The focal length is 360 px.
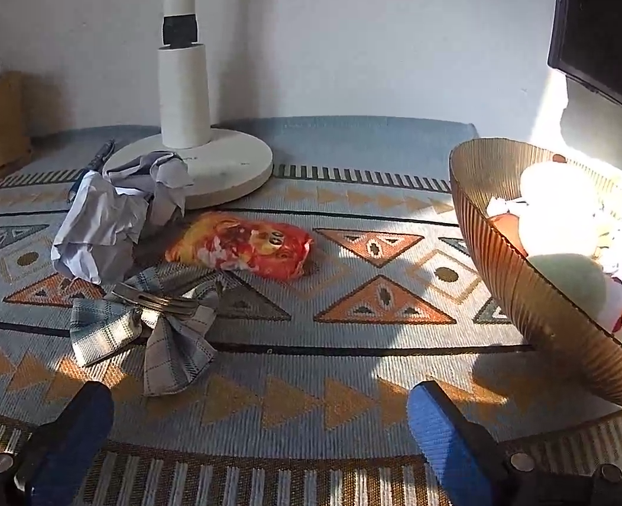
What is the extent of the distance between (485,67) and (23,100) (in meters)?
0.579

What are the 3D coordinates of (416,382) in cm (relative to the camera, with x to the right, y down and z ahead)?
(5.5, 6.3, 17.0)

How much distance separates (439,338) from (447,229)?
0.402ft

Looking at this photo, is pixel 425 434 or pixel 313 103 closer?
pixel 425 434

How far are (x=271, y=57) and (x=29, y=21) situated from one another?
30.9 cm

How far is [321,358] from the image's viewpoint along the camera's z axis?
17.7 cm

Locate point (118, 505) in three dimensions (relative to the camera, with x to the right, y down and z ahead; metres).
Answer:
(-0.072, 0.098, 0.102)

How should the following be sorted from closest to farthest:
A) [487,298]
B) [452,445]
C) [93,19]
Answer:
[452,445]
[487,298]
[93,19]

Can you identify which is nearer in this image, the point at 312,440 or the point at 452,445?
the point at 452,445

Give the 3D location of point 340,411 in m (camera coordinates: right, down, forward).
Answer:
(0.015, 0.071, 0.153)

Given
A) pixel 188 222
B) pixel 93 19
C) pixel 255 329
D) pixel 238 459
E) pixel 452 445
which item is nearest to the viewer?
pixel 452 445

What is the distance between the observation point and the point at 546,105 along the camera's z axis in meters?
0.387

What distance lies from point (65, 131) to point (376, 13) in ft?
1.316

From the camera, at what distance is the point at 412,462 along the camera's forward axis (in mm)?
135

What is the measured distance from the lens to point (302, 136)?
0.389m

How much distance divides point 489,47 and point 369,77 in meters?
0.160

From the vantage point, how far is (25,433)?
0.374ft

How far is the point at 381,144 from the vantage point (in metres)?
0.388

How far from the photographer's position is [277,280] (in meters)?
0.218

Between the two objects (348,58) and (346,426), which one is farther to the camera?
(348,58)

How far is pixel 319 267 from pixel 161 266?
100 mm

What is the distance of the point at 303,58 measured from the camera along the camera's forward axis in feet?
1.176

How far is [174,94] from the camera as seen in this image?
0.296m
